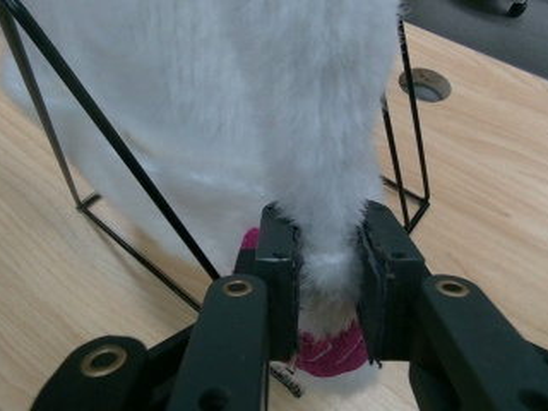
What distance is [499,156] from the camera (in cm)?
29.3

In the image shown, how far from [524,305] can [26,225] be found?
33.0 centimetres

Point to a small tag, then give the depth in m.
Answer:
[285,379], 0.203 m

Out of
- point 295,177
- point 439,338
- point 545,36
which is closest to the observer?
point 439,338

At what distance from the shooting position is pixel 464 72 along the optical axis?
35.3 cm

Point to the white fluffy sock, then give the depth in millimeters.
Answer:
(307, 112), 85 millimeters

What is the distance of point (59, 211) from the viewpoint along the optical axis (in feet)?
0.866

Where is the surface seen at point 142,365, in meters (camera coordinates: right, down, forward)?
(-0.020, 0.024, 0.057)

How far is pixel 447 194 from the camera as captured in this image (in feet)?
0.893

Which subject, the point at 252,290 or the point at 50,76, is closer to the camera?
the point at 252,290

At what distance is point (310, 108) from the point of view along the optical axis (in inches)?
3.31

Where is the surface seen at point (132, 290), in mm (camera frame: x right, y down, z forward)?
(-86, 52, 232)

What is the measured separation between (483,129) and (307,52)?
0.291m

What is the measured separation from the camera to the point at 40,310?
0.226m

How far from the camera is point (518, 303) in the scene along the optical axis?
0.225 m

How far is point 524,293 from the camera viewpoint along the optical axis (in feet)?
0.751

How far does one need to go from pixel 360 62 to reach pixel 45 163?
0.283m

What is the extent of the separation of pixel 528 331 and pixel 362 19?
0.227 m

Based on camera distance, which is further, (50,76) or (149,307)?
(149,307)
